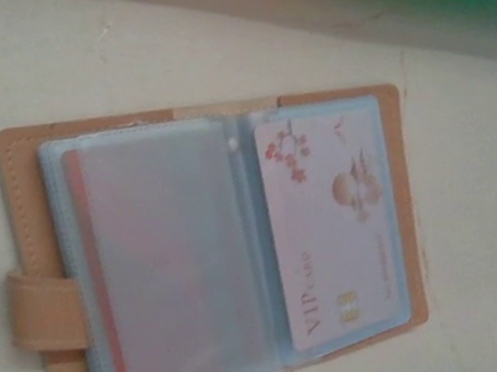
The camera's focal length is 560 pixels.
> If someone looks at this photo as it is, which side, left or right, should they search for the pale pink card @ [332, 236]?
Right.
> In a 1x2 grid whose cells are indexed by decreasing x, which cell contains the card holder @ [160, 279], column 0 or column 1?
Column 1.
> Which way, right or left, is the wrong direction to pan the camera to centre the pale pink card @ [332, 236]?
Left.
